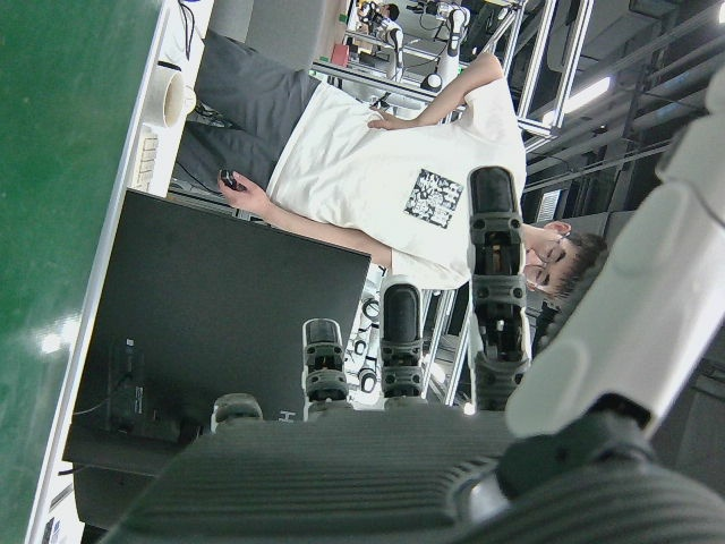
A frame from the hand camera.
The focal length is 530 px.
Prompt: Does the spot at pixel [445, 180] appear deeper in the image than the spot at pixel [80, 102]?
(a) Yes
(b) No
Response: a

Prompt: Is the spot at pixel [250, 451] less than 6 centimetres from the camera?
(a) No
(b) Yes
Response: a

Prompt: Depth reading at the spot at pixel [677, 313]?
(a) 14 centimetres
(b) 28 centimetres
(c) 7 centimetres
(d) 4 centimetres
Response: c

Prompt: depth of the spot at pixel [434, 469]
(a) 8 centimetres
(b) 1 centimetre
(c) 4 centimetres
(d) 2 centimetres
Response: a

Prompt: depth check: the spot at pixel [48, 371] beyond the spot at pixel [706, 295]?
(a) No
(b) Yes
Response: b

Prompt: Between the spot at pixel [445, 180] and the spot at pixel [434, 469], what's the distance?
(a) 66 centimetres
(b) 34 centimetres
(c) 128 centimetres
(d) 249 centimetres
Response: c

